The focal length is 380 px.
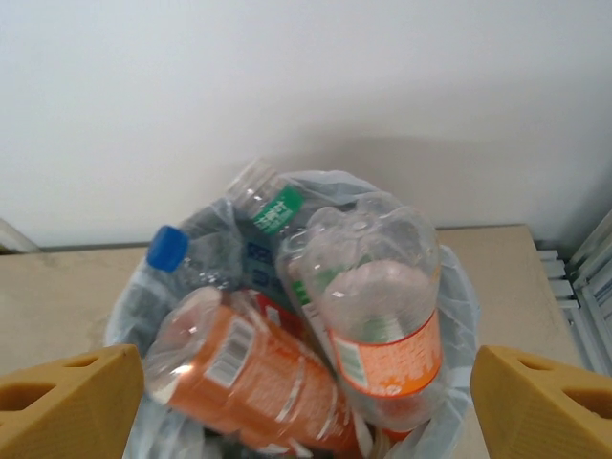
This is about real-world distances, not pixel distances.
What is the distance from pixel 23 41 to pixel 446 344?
0.47 m

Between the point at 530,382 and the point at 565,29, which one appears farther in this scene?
the point at 565,29

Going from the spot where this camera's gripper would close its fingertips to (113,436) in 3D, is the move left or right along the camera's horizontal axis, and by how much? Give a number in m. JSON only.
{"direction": "left", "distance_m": 0.043}

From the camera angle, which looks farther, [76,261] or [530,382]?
[76,261]

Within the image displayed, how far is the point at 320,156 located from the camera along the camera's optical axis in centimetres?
48.0

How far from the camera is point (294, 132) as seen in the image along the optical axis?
1.473 feet

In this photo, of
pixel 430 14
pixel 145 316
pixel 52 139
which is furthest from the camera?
pixel 52 139

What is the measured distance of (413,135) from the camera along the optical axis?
1.453 feet

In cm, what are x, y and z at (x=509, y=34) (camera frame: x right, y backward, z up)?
(18.7, -34.0, 17.5)

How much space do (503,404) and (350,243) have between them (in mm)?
91

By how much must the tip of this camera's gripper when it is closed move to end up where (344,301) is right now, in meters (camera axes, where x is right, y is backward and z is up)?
(0.017, -0.068, 0.002)

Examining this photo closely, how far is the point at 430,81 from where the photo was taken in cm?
38.4

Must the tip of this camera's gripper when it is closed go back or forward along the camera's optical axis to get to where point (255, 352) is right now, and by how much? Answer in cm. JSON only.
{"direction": "forward", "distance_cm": 8.0}

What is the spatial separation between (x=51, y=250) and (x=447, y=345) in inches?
29.31

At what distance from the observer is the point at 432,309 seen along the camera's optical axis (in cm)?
17.1

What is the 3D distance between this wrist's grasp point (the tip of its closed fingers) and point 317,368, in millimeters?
111

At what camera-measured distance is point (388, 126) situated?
1.425ft

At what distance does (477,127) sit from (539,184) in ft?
0.47

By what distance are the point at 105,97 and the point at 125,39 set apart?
8.3 cm

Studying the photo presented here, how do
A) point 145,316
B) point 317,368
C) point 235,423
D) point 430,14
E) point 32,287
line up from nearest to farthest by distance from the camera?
point 235,423, point 317,368, point 145,316, point 430,14, point 32,287

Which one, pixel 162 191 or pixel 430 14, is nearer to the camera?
pixel 430 14

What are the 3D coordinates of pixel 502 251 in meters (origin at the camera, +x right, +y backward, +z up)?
(0.286, -0.539, -0.036)

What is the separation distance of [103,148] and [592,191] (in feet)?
2.13

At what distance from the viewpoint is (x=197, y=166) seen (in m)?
0.51

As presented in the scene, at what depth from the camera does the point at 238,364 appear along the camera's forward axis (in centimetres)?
16.7

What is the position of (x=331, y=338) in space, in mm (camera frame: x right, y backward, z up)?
(14, -186, -55)

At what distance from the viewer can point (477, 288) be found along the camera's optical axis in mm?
513
